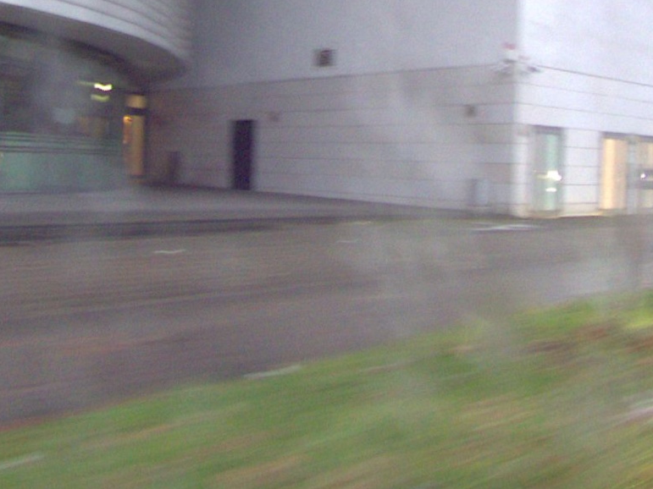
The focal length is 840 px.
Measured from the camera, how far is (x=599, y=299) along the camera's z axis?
25.9 feet

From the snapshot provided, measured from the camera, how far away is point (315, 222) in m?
15.2

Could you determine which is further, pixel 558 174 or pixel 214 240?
pixel 558 174

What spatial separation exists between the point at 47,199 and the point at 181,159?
14.1 metres

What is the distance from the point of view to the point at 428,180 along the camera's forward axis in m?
22.0

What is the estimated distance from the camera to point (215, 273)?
9163mm

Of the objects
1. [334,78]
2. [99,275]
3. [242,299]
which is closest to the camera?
[242,299]

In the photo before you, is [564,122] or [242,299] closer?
[242,299]

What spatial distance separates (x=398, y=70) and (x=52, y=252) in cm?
1413

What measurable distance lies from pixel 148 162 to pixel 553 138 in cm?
1614

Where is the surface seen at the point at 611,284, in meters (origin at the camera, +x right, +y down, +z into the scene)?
(3.18, 0.42, 9.84)

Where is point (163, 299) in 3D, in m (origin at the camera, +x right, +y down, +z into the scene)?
(-1.49, 0.48, 7.65)

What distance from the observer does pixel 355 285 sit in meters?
8.86

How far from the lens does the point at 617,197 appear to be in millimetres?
23525

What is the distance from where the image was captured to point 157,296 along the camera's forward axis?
25.2 ft

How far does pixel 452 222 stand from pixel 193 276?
9.01 meters

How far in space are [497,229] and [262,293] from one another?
8574 mm

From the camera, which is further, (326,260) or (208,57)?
(208,57)

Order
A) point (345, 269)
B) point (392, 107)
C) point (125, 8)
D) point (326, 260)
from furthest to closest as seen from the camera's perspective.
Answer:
point (392, 107) > point (125, 8) > point (326, 260) > point (345, 269)

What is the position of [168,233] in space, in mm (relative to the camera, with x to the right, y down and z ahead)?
(-2362, -156, 12370)

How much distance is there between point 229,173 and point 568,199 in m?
11.3

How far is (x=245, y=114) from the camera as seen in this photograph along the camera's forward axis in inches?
1067

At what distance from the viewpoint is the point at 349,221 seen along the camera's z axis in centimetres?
1573
